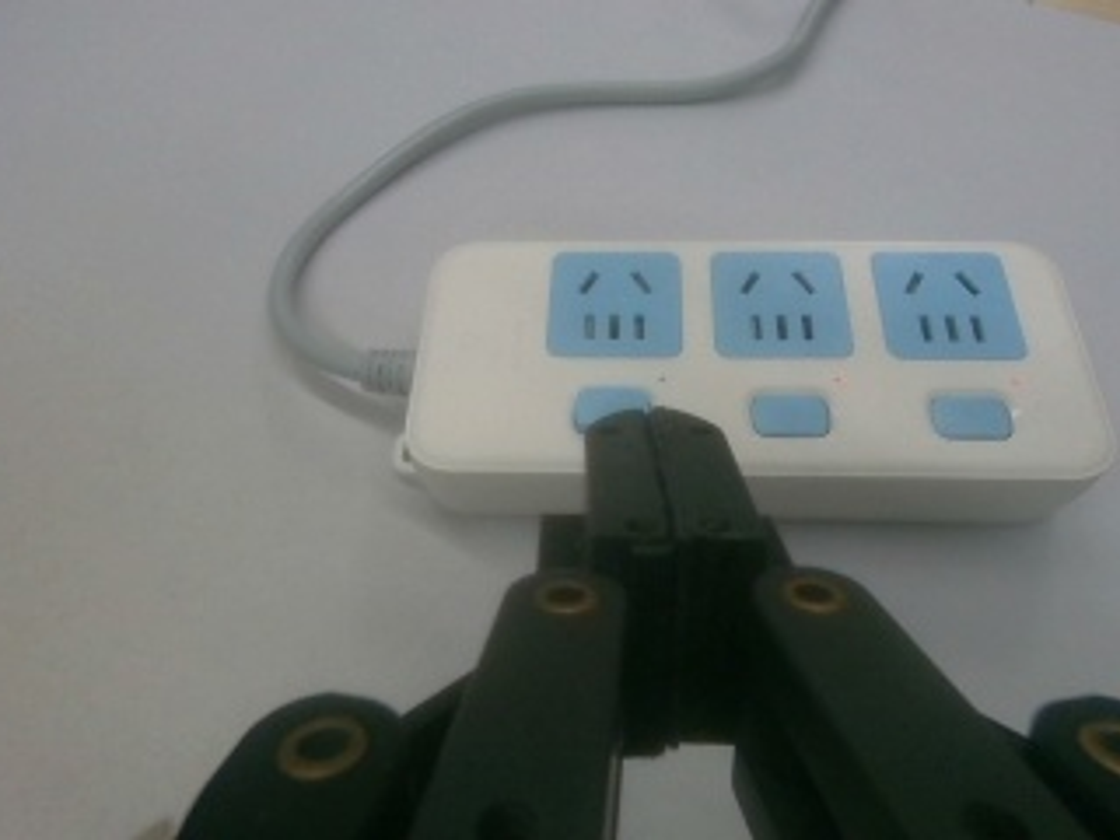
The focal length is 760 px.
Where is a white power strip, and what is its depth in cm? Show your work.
Pixel: (883, 365)
Edges: (414, 381), (1093, 381)
Apparent size = 1093 - 414 = 679 px
True size ~ 16.4 cm
Distance = focal length * true size / apparent size = 760 * 16.4 / 679 = 18.4 cm
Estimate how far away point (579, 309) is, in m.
0.197
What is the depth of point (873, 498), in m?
0.181
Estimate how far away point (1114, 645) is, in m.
0.180
